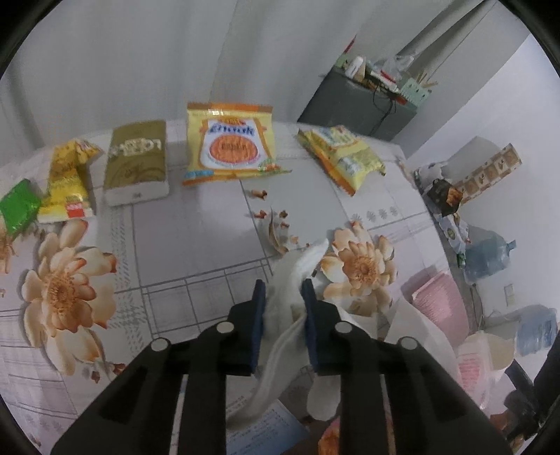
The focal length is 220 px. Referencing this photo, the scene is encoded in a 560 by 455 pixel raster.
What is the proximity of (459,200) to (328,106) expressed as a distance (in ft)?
3.396

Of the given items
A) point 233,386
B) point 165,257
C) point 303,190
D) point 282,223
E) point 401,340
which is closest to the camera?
point 401,340

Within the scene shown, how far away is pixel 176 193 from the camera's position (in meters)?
0.162

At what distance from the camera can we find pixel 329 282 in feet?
0.583

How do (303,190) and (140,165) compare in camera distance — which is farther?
(303,190)

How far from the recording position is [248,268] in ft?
0.523

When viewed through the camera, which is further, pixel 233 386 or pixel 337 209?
pixel 337 209

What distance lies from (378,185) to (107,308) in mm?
318

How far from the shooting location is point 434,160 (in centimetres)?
118.9

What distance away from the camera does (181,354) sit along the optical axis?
6.4 cm

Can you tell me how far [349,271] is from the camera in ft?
0.621

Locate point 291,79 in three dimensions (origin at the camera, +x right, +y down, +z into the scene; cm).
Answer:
(4.3, -58.4, 65.0)

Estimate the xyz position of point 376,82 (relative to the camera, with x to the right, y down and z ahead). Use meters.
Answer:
(0.426, -0.683, 0.707)

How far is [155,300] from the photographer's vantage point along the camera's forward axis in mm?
126

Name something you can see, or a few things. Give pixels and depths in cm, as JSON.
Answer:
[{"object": "gold box", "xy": [137, 165], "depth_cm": 13.1}, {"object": "floral tablecloth", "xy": [196, 245], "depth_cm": 15.2}, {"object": "crumpled white tissue", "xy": [298, 270], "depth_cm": 11.4}]

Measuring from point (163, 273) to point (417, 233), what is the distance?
296 millimetres

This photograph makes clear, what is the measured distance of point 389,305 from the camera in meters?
0.190

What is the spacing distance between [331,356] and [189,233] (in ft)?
0.431
